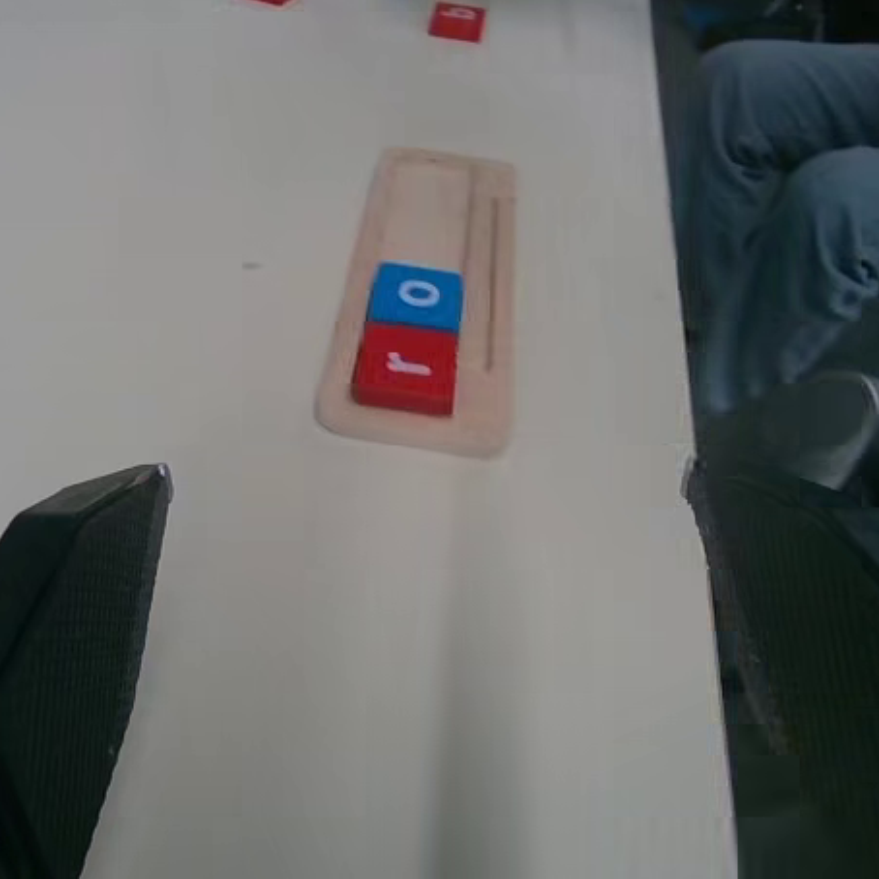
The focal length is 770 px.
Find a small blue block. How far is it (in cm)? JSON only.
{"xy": [415, 297], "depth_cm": 24.5}
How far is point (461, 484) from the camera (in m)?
0.205
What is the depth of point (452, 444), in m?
0.211
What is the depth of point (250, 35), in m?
0.377
